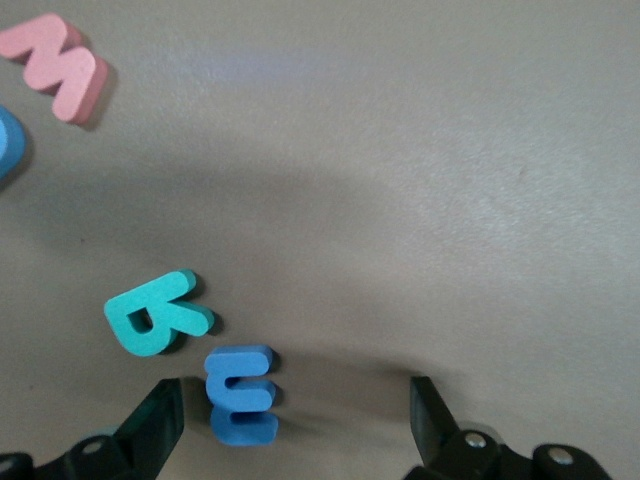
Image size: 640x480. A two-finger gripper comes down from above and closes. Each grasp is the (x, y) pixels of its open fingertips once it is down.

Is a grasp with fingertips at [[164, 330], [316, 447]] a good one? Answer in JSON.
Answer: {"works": false, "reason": "blocked"}

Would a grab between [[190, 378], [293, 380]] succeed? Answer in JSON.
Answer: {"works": true}

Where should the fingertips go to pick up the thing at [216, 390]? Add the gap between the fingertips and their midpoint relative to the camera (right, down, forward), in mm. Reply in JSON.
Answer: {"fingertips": [[213, 472], [269, 301]], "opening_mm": 73, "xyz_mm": [-31, 56, 146]}

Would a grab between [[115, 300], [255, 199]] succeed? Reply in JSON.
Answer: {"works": false, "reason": "finger_hits_object"}

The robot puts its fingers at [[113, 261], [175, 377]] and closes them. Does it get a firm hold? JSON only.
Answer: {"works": true}

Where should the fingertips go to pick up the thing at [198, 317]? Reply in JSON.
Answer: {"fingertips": [[122, 239], [191, 387]]}

